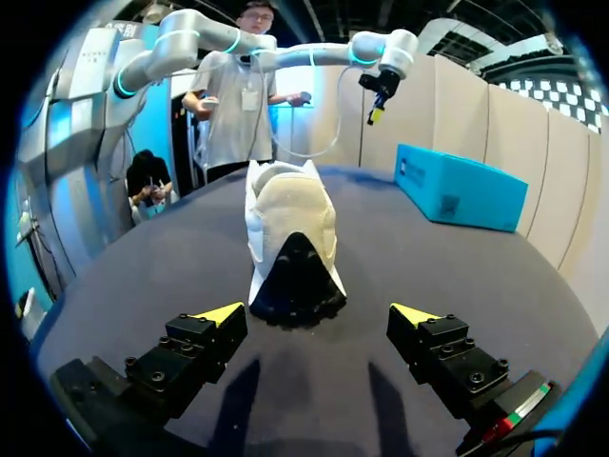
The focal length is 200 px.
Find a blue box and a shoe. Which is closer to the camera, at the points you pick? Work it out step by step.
Blue box: at (458, 190), depth ≈ 33.0 cm
Shoe: at (290, 214), depth ≈ 13.4 cm
Comparison: 13.4 < 33.0
Answer: shoe
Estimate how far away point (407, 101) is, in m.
1.372
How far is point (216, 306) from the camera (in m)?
0.174
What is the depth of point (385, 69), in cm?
42.6
